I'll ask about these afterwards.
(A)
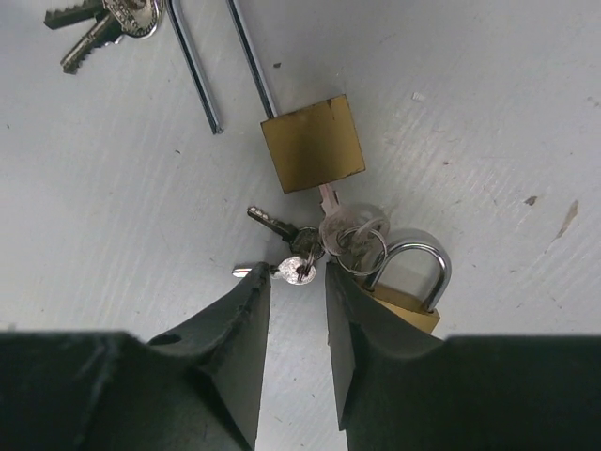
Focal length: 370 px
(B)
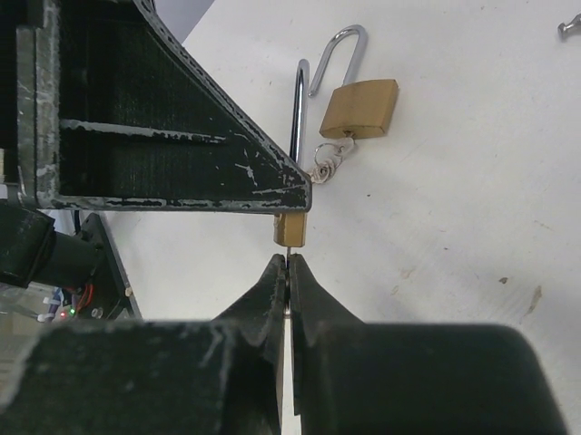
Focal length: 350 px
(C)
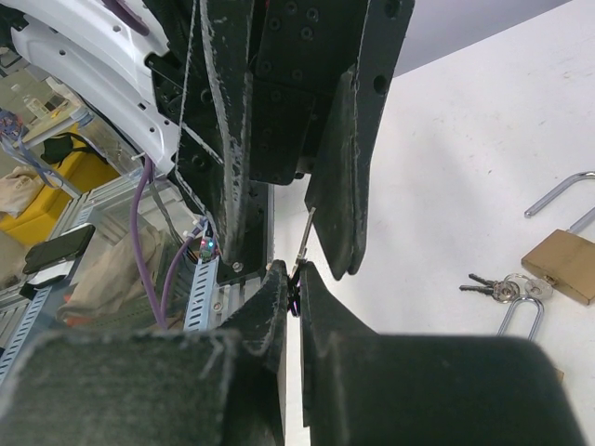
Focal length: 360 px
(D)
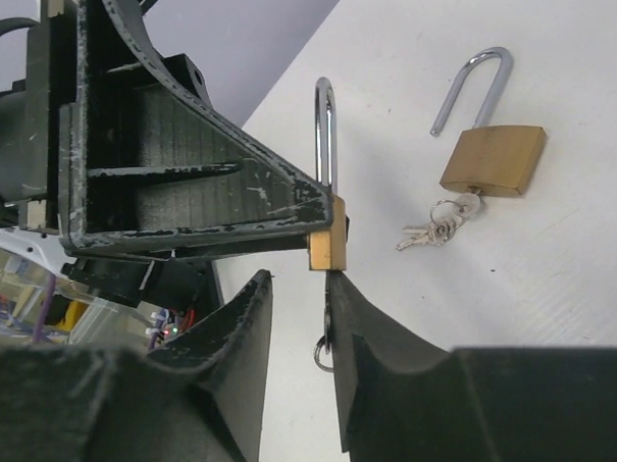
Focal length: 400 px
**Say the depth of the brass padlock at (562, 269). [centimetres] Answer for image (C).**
28.7 cm

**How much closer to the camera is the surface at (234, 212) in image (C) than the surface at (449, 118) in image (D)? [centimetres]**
20.3 cm

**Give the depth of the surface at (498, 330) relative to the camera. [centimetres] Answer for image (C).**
29.4 cm

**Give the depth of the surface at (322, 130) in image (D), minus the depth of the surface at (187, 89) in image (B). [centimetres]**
3.0 cm

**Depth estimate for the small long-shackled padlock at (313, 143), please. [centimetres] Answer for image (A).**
12.0 cm

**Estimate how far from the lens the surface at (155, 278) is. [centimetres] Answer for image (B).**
36.7 cm

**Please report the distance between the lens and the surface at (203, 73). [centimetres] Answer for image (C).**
15.2 cm

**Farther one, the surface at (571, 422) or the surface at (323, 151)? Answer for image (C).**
the surface at (323, 151)

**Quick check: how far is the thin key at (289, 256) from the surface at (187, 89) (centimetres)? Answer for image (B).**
6.9 cm

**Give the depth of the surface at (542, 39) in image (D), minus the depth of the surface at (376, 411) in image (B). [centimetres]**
26.0 cm

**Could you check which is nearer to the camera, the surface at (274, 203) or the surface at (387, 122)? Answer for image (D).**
the surface at (274, 203)

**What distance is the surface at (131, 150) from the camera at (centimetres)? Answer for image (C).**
77.1 cm

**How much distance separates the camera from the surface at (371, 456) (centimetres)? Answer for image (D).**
7.1 cm

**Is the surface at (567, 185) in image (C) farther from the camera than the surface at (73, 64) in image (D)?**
yes

